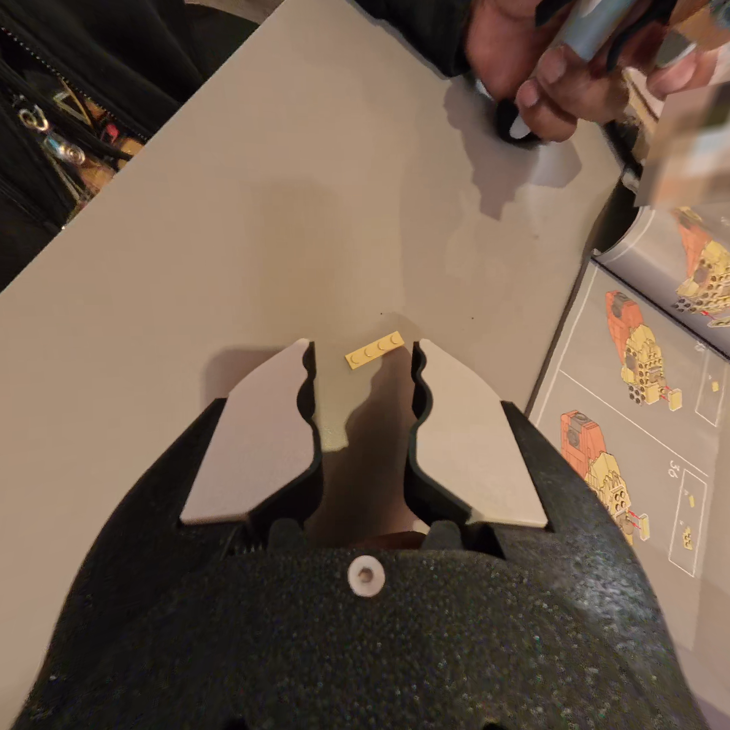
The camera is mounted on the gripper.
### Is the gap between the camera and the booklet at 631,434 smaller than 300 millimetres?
yes

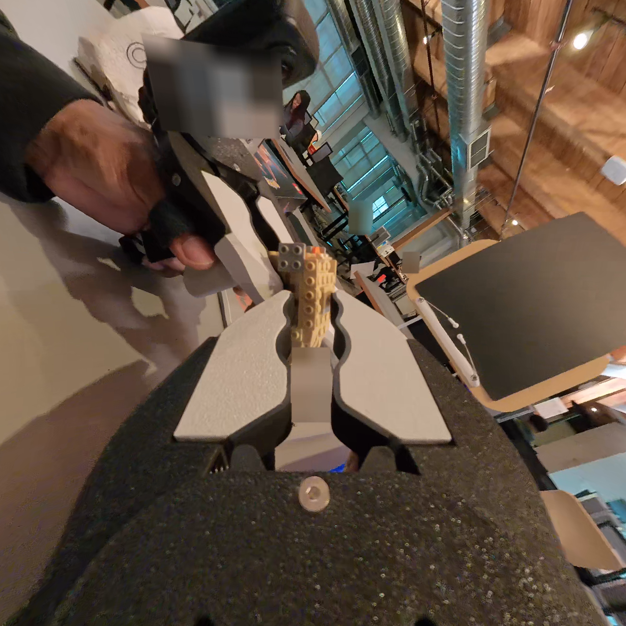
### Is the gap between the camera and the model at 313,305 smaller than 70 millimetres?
no

